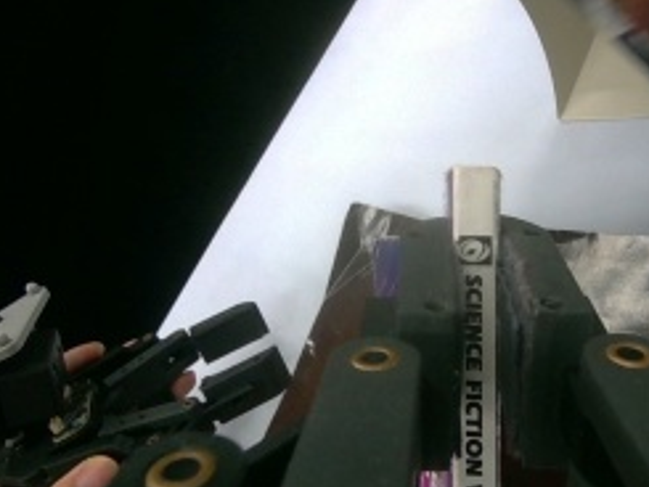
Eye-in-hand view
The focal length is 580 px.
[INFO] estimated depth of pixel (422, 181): 0.35m.
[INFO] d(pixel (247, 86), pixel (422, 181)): 1.10m.
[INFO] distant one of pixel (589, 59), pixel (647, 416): Pixel (589, 59).
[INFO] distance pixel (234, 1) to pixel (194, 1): 0.09m.
